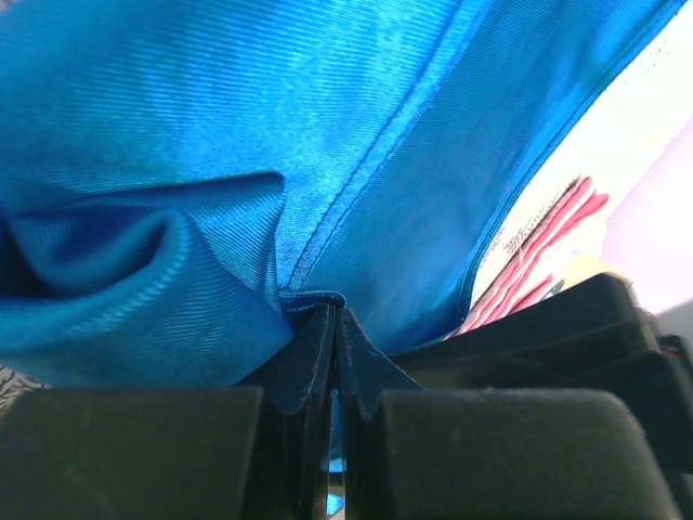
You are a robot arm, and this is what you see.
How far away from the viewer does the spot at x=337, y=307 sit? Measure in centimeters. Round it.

about 15 centimeters

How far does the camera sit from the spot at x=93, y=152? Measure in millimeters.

about 63 millimeters

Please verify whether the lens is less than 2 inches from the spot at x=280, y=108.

no

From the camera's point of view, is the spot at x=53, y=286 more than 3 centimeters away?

yes

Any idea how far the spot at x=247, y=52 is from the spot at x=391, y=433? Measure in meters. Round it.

about 0.07 meters

